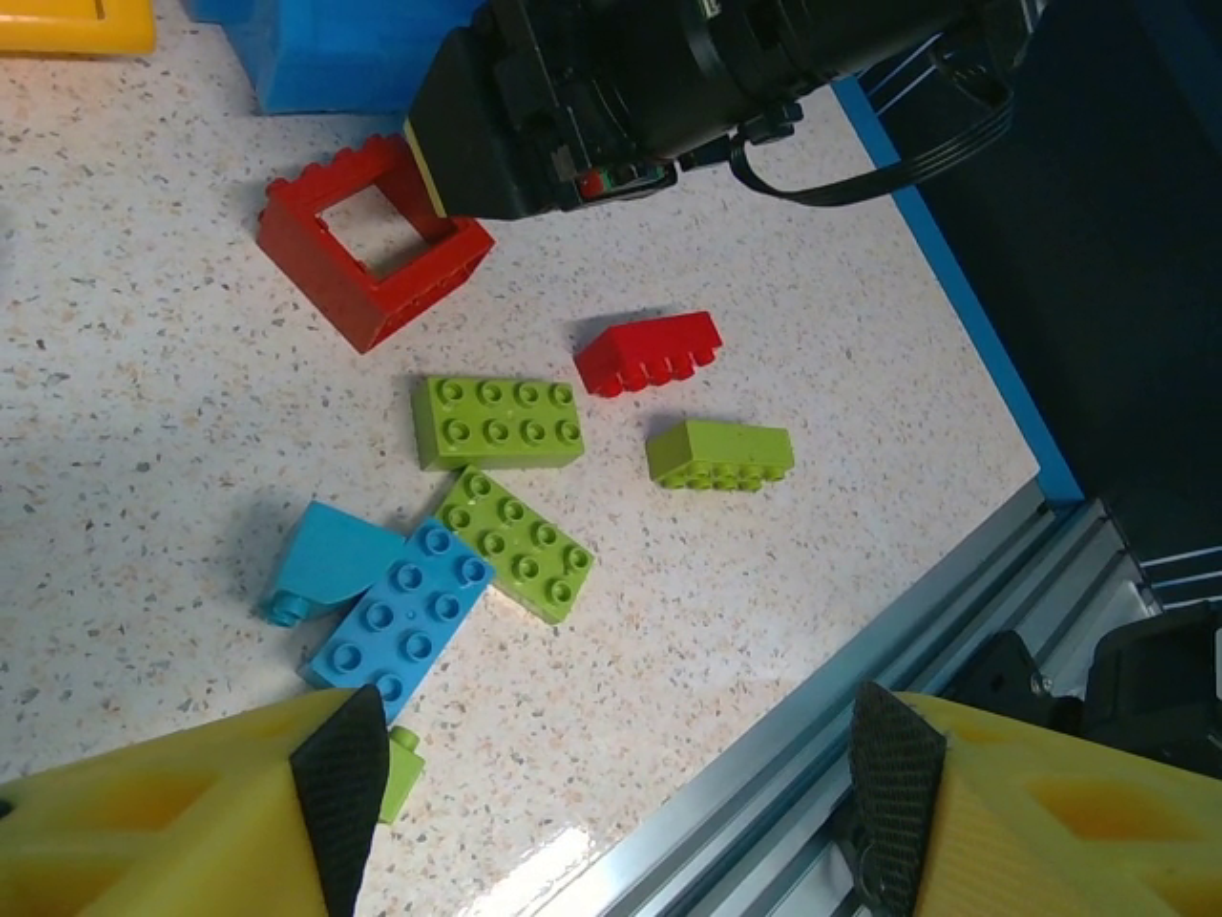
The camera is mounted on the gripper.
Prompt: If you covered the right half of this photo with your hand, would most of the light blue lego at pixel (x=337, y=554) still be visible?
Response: Yes.

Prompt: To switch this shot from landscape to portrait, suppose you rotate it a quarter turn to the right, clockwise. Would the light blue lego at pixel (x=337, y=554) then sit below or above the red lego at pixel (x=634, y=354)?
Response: Above.

